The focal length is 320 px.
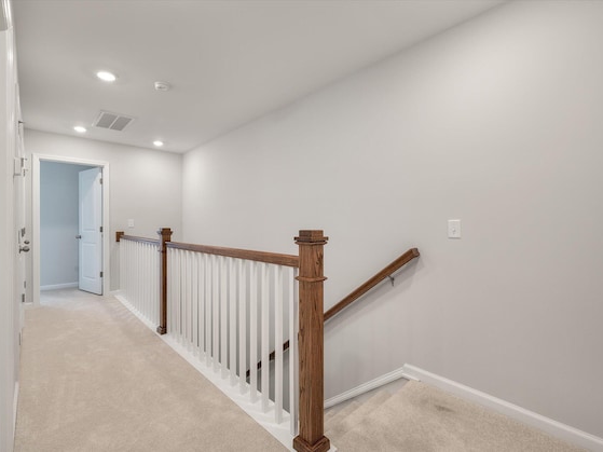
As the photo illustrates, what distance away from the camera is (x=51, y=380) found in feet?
6.87

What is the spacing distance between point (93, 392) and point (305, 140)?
2547mm

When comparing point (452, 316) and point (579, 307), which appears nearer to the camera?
point (579, 307)

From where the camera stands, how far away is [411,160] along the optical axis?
224cm

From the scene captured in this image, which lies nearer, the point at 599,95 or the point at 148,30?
the point at 599,95

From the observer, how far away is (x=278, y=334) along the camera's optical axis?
1.63 m

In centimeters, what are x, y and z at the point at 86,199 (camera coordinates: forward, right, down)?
(485, -329, -41)

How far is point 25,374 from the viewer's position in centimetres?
215

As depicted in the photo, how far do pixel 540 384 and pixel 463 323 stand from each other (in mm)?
454

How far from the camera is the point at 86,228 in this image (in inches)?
192

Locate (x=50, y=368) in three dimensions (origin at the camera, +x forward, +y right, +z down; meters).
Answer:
(2.26, -1.80, 1.02)

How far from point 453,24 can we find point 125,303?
14.5ft

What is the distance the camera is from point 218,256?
208cm

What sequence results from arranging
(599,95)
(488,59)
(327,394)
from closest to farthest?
1. (599,95)
2. (488,59)
3. (327,394)

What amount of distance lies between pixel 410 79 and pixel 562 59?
86 centimetres

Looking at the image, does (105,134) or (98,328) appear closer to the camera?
(98,328)

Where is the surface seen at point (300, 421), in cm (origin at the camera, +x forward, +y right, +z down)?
(145, -1, 89)

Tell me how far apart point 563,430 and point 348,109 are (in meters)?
2.45

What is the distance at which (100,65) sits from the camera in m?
2.48

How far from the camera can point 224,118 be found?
3724 millimetres

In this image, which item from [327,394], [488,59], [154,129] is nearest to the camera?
[488,59]

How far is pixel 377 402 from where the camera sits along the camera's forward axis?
2102 millimetres

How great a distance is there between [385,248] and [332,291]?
70cm
